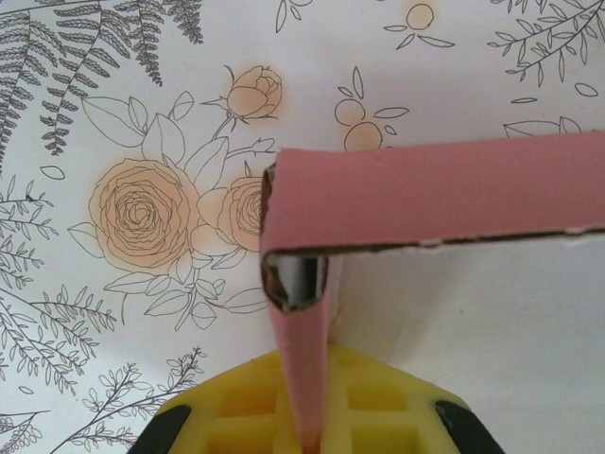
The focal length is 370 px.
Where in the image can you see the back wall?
(444, 203)

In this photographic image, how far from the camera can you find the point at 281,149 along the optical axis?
12.4 centimetres

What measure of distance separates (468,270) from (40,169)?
15.3 cm

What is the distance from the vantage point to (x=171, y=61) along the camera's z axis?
123 millimetres

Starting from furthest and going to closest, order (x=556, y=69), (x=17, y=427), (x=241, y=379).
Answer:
1. (x=17, y=427)
2. (x=556, y=69)
3. (x=241, y=379)

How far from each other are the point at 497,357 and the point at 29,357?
6.70 inches

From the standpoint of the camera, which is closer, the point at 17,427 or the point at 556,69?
the point at 556,69

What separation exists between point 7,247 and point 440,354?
160 mm

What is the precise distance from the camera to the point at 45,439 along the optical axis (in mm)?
142

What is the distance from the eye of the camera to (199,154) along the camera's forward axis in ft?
0.413

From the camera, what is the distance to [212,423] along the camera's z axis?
0.194 feet

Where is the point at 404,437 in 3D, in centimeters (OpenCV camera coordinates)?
(1.6, 3.4, 5.9)

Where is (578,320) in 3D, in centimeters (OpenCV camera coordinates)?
(8.9, 3.0, 11.9)

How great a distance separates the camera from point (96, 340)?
0.136 meters

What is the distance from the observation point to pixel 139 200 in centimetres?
12.9

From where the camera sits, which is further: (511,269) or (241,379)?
(511,269)

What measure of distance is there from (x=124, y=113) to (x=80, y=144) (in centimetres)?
2.0

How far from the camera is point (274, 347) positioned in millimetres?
131
